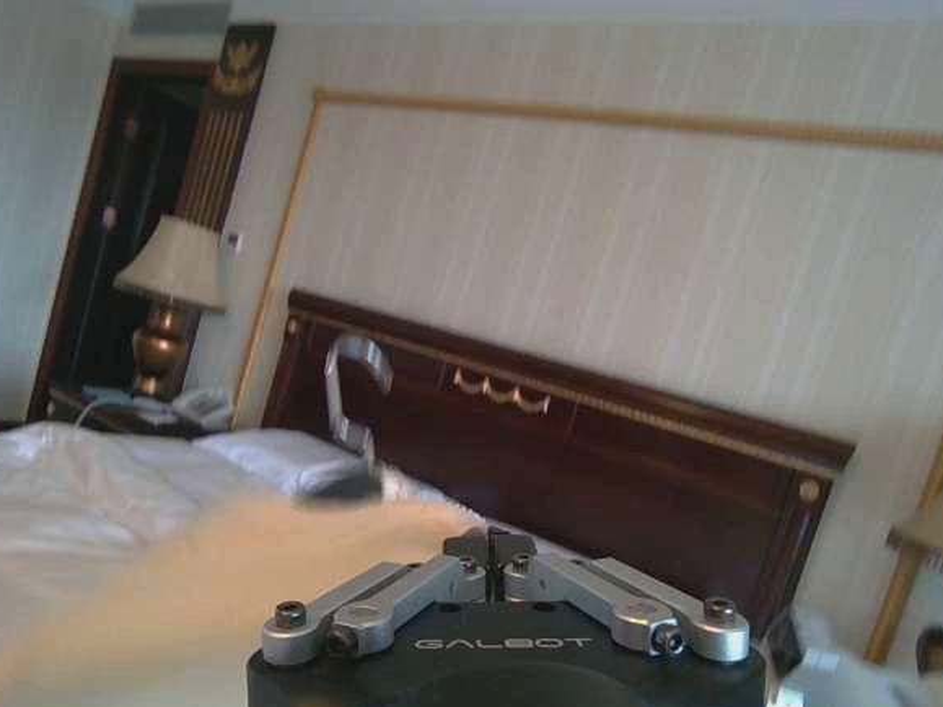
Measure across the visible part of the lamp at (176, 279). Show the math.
True size ~ 59.5 cm
Opposite edges: (133, 353), (208, 228)
Size in pixels = sqrt((208 - 133)**2 + (353 - 228)**2) = 146 px
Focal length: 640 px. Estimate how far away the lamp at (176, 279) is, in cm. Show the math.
Depth = focal length * true size / size in pixels = 640 * 59.5 / 146 = 260.8 cm
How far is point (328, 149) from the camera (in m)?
2.59
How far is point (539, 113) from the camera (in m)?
2.14
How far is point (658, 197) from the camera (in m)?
1.93
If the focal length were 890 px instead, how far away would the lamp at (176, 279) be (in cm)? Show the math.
Depth = focal length * true size / size in pixels = 890 * 59.5 / 146 = 362.7 cm
